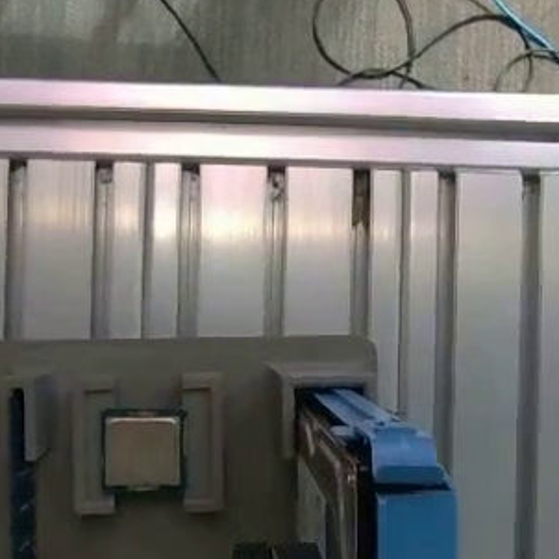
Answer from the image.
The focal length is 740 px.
Which direction, right or left in the image, do you nudge the small square silver chip located at 141,447 to move it nearer the disk located at 334,471?
right
Horizontally speaking, is the small square silver chip located at 141,447 between the disk located at 334,471 and the right edge of the image?
no
